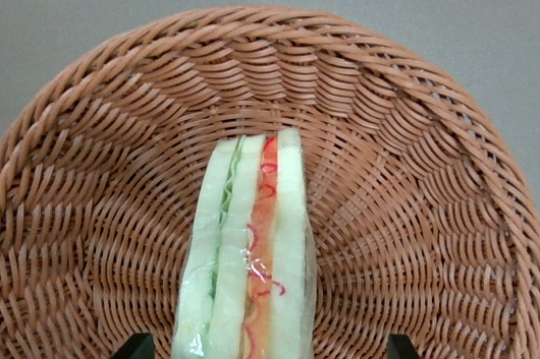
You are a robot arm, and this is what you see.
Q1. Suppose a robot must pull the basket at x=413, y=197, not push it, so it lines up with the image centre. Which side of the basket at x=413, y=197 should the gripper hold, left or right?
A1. left

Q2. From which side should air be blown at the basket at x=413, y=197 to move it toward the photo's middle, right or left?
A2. right

